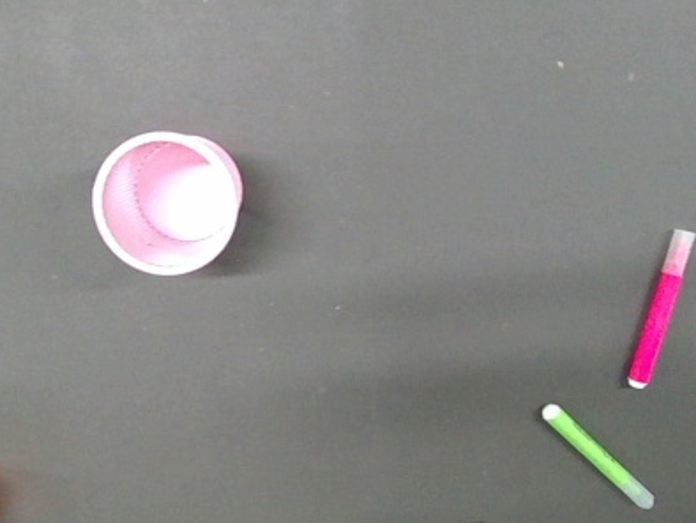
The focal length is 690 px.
<question>please estimate depth for the pink cup at (166, 204)
1: 51.9 cm
2: 96.3 cm</question>
<answer>1: 51.9 cm</answer>
<question>Give me the depth of the point at (68, 428).
1: 31.1 cm
2: 55.3 cm
3: 9.9 cm
4: 17.5 cm</question>
<answer>2: 55.3 cm</answer>
<question>Please tell me the depth of the point at (287, 188) as seen from the camera.
1: 37.6 cm
2: 53.0 cm
3: 74.5 cm</question>
<answer>2: 53.0 cm</answer>
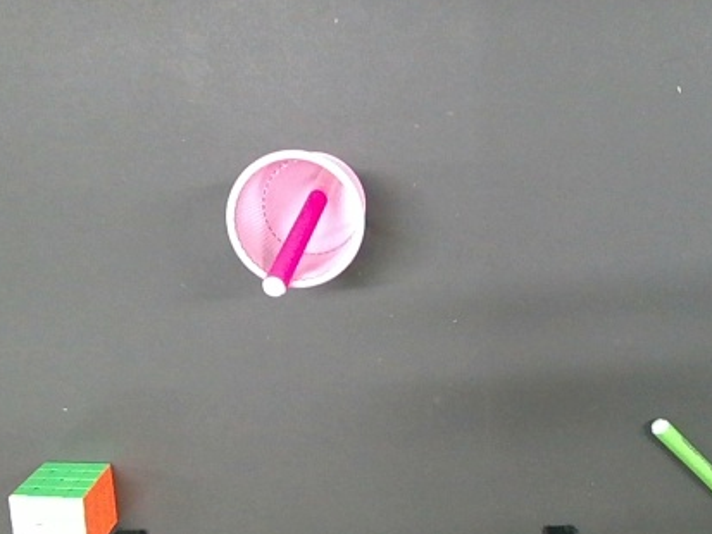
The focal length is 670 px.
<question>please estimate depth for the cup at (333, 204)
1: 26.2 cm
2: 13.0 cm
3: 53.0 cm
4: 6.4 cm</question>
<answer>3: 53.0 cm</answer>
<question>Give me the depth of the colour cube at (64, 509).
1: 54.1 cm
2: 117.3 cm</question>
<answer>1: 54.1 cm</answer>
<question>Please tell me the depth of the point at (307, 211) as seen from the camera.
1: 95.7 cm
2: 48.0 cm</question>
<answer>2: 48.0 cm</answer>
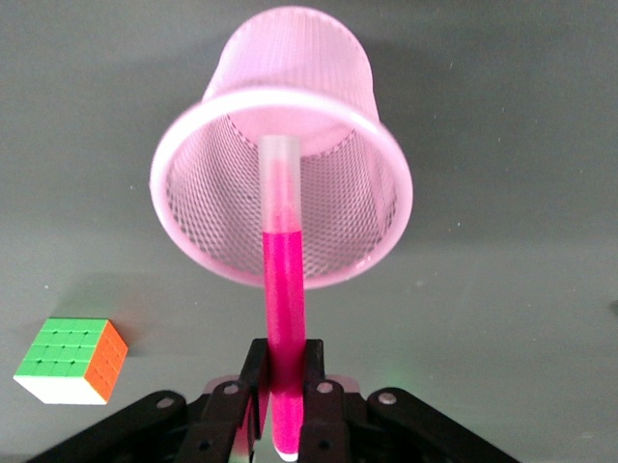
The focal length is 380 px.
<question>please estimate depth for the pink marker at (285, 318)
1: 30.3 cm
2: 141.6 cm
3: 14.0 cm
4: 65.5 cm</question>
<answer>3: 14.0 cm</answer>
<question>Give me the depth of the pink cup at (290, 58).
1: 22.9 cm
2: 12.2 cm</question>
<answer>2: 12.2 cm</answer>
<question>Please tell me the depth of the point at (503, 441) as seen from the camera.
1: 60.9 cm
2: 28.8 cm
3: 13.6 cm</question>
<answer>1: 60.9 cm</answer>
